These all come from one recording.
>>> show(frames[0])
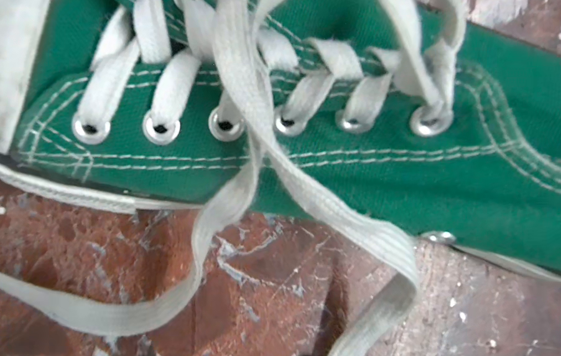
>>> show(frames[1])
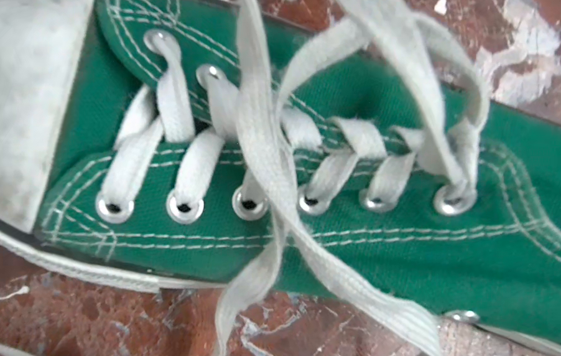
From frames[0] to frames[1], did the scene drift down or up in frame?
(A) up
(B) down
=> (B) down
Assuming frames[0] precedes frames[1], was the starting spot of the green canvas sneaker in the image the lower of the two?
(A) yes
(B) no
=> (B) no
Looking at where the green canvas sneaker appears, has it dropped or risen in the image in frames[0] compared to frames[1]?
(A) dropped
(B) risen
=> (B) risen
